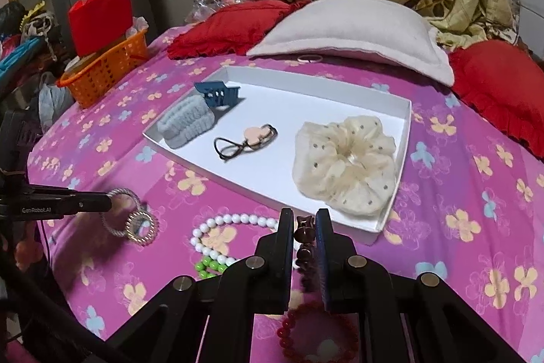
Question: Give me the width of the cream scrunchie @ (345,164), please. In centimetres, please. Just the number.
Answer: 10.4

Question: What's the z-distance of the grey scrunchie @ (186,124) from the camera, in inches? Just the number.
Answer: 11.8

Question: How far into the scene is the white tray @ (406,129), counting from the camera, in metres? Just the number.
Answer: 0.273

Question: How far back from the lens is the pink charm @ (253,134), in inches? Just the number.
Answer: 11.9

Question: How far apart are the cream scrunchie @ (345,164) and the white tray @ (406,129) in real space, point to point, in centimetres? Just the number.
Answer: 10.6

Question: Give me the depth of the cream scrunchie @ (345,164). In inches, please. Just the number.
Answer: 9.1

